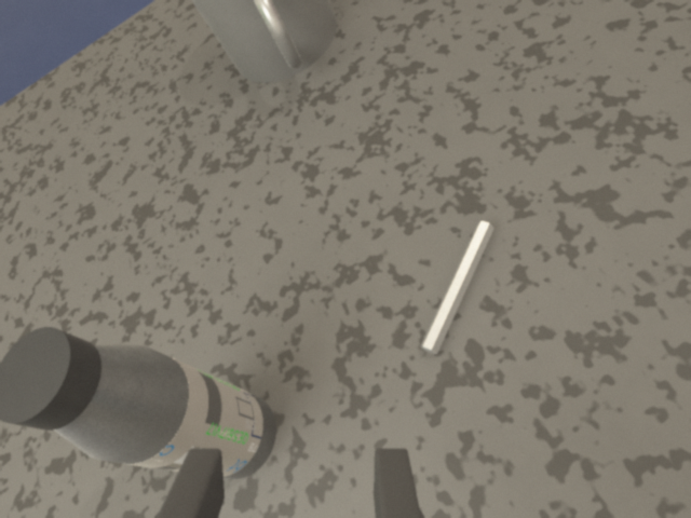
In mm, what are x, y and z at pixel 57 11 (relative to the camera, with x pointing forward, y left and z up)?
(2227, 1300, 1120)

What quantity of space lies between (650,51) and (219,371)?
0.307m

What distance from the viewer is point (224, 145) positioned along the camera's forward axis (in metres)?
0.368

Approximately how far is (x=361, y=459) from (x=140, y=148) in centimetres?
30.3

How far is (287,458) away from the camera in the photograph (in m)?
0.245

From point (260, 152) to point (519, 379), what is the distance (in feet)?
0.751

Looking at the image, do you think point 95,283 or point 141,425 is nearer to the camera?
point 141,425

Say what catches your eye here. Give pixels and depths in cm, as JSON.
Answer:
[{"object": "bottle", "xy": [132, 404], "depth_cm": 16.8}]

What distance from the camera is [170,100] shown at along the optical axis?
0.416m

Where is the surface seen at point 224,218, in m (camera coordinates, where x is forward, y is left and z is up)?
(0.333, 0.082, 0.027)

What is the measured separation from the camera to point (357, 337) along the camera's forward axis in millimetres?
262

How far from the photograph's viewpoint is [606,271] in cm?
23.5

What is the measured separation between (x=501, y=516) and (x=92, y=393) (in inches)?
6.51

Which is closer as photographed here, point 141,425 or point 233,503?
point 141,425

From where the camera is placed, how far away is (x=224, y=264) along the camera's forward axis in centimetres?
31.5

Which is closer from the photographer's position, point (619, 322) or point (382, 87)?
point (619, 322)

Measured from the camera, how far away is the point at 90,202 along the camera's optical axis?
390mm

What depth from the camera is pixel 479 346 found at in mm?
238
